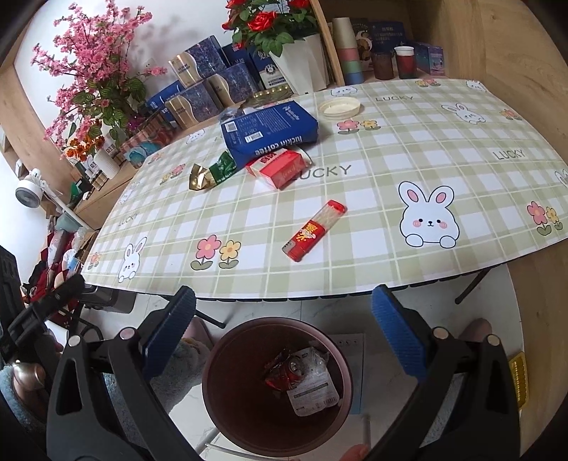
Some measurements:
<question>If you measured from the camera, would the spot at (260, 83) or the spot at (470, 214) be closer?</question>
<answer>spot at (470, 214)</answer>
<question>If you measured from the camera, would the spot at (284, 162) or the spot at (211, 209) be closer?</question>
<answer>spot at (284, 162)</answer>
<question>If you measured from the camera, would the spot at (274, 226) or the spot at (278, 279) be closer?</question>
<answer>spot at (278, 279)</answer>
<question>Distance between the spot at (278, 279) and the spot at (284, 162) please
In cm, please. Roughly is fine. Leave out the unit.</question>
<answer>16</answer>
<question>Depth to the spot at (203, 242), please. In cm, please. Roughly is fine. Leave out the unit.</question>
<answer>30</answer>
